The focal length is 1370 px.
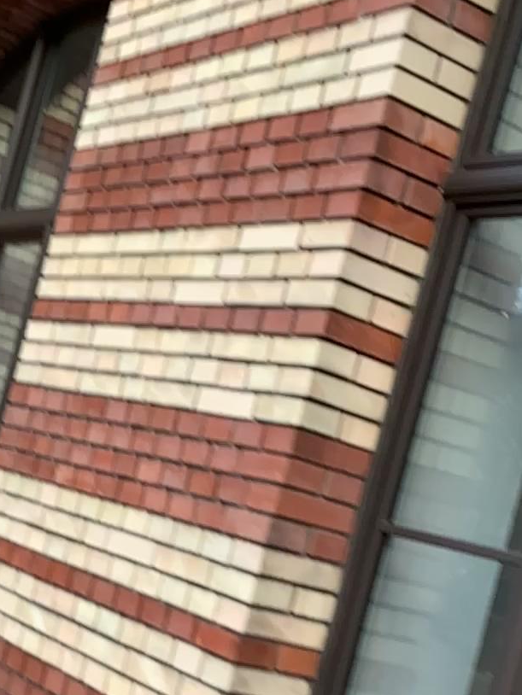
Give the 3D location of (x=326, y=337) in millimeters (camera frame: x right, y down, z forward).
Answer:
(151, -21, 3207)

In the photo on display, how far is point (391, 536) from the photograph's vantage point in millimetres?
3331

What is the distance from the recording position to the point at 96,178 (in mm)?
4247

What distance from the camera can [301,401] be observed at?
3205 millimetres

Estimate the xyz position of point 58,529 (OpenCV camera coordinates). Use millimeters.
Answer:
(-577, 519, 3838)

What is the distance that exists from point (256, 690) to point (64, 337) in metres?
1.44

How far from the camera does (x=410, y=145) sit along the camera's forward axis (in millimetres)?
3243

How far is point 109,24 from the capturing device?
4533 mm

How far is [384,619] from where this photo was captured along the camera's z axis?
132 inches

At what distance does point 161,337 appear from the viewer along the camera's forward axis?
3701 millimetres

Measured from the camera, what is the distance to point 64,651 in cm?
365

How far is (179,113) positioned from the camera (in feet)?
12.9

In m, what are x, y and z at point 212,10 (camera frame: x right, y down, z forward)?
(-0.14, -0.95, 3.98)
